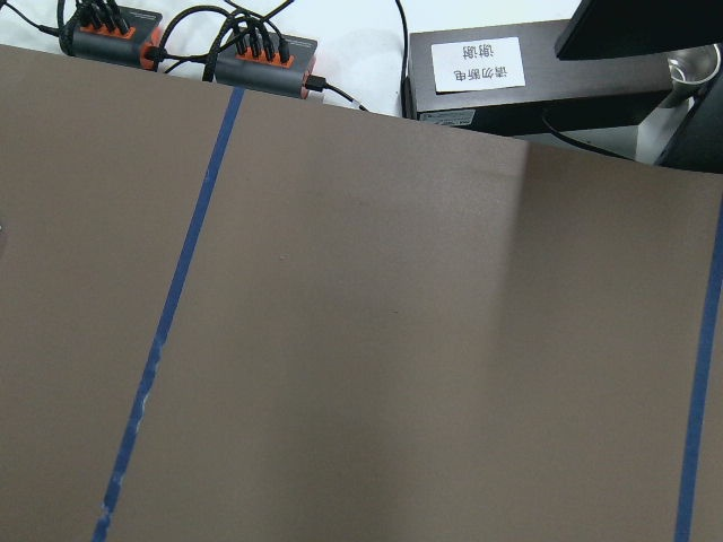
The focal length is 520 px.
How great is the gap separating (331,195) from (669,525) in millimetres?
343

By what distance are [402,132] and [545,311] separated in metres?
0.18

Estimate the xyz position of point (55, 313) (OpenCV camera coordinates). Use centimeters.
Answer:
(-24.5, 3.5, 41.7)

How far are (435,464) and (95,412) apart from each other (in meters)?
0.26

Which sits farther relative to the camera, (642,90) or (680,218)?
(642,90)

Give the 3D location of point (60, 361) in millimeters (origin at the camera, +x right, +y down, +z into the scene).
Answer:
(-237, 73, 409)

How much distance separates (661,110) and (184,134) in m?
0.46

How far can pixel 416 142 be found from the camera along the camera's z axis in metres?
0.43

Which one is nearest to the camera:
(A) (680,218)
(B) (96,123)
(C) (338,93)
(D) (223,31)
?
(A) (680,218)

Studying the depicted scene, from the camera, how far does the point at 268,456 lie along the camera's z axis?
0.39 m

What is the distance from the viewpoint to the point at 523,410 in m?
0.38

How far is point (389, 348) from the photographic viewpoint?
15.63 inches

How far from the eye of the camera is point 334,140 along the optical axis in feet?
1.42

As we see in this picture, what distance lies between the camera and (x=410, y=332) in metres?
0.40

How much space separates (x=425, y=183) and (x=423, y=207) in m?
0.02

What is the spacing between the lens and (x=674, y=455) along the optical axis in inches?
14.59

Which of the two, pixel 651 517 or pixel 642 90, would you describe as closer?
pixel 651 517

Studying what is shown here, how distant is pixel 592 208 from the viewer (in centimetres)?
41.0

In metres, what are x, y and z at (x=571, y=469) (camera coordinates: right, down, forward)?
(0.149, 0.143, 0.373)

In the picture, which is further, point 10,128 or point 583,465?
point 10,128

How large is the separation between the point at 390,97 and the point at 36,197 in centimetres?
34.3

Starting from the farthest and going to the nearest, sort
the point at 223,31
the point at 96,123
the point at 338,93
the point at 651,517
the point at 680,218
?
1. the point at 338,93
2. the point at 223,31
3. the point at 96,123
4. the point at 680,218
5. the point at 651,517

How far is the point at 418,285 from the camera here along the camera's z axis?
40.5 cm
